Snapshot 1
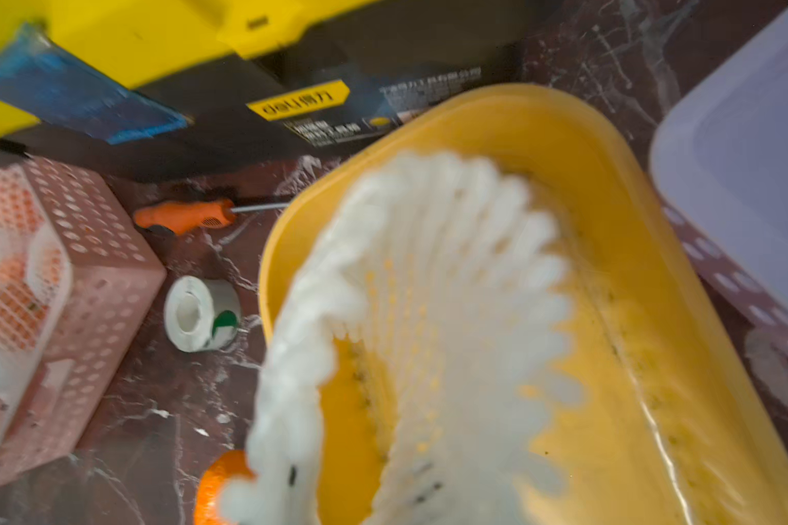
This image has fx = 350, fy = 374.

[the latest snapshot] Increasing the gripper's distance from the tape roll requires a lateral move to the right.
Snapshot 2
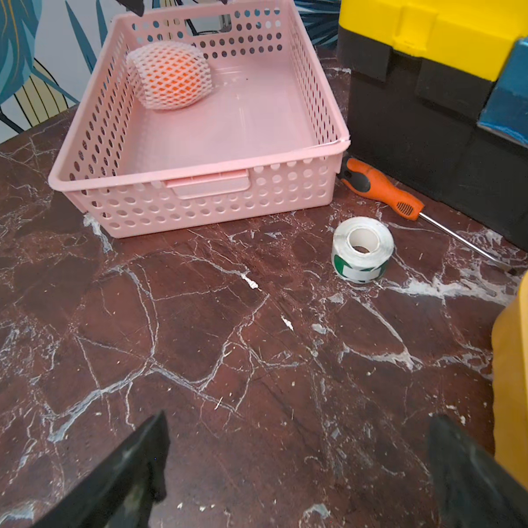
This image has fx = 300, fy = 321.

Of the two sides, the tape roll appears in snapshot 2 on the right.
